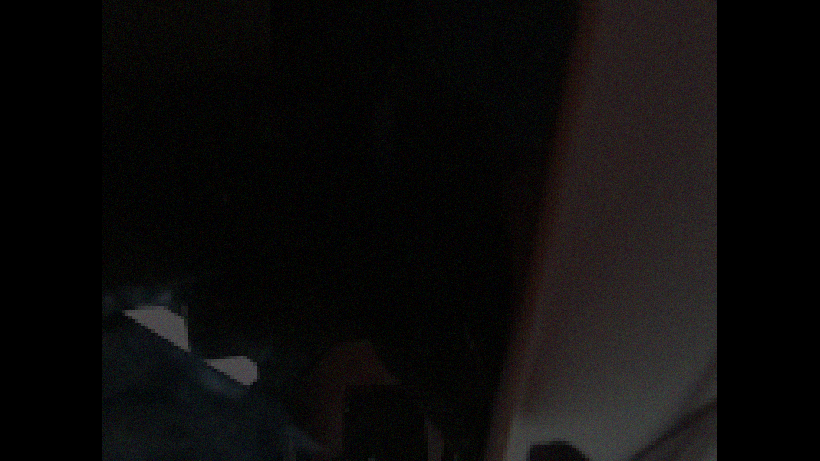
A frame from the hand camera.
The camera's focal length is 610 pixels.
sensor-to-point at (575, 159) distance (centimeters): 9.4
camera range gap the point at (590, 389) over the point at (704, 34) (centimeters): 3.2
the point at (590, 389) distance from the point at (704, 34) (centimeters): 5.8
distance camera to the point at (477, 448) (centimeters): 10.5
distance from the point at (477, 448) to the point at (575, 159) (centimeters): 4.3
